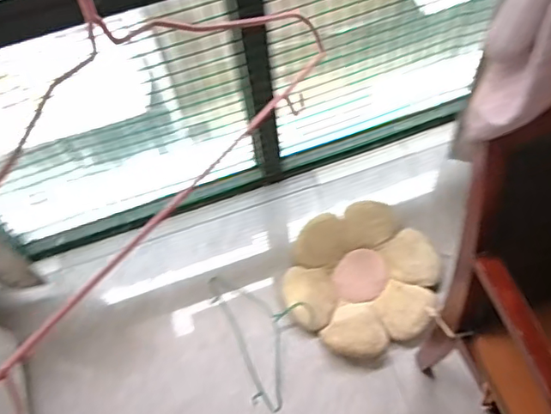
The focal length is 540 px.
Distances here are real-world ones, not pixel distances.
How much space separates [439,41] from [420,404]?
35.33 inches

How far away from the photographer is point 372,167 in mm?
1647

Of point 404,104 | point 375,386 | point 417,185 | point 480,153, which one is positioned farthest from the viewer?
point 417,185

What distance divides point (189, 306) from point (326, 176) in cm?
55.9

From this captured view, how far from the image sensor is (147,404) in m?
1.37

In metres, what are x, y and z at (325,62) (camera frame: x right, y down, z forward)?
(0.118, -0.341, 1.271)

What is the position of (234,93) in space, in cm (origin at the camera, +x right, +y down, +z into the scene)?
(-9.5, -26.4, 125.1)

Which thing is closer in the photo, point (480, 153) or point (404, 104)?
point (480, 153)

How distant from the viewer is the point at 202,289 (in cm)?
148.2

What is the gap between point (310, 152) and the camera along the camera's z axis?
158.0 centimetres

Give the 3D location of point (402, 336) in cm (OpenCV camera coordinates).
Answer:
(31.7, 32.4, 135.1)

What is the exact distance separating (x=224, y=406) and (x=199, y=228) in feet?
1.60

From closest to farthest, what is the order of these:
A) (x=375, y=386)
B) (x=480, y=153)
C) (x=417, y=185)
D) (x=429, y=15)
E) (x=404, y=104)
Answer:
(x=480, y=153) < (x=429, y=15) < (x=375, y=386) < (x=404, y=104) < (x=417, y=185)

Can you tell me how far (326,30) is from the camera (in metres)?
1.18

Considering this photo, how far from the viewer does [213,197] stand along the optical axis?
160.6cm

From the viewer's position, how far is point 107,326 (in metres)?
1.44

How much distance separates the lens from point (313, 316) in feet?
4.53

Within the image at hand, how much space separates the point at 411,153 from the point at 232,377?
0.84m

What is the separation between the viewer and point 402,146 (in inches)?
64.91

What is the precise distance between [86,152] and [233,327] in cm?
57.6

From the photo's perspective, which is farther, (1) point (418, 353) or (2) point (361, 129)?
(2) point (361, 129)

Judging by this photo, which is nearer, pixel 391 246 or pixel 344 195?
pixel 391 246

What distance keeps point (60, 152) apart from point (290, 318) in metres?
0.69
